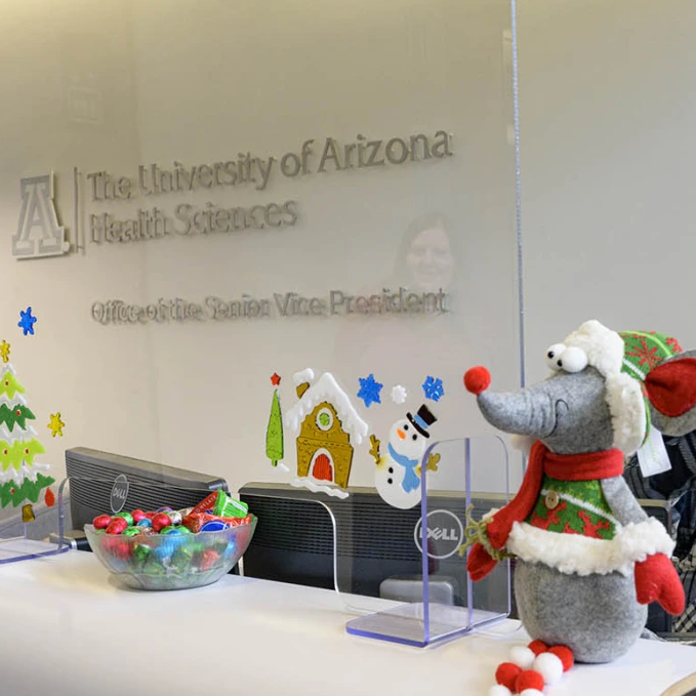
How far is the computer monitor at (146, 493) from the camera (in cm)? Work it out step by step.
Endpoints: (69, 511), (224, 479)
True size ≈ 26.9 cm
Size in the image = √((224 - 69)² + (511 - 479)²) = 158 px
Focal length ≈ 1020 px
Depth = focal length · true size / size in the image = 1020 · 26.9 / 158 = 173.7 cm
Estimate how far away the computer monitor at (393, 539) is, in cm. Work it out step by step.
Endpoints: (251, 541), (510, 571)
True size ≈ 35.4 cm
Size in the image = √((510 - 251)² + (571 - 541)²) = 261 px
Depth = focal length · true size / size in the image = 1020 · 35.4 / 261 = 138.3 cm
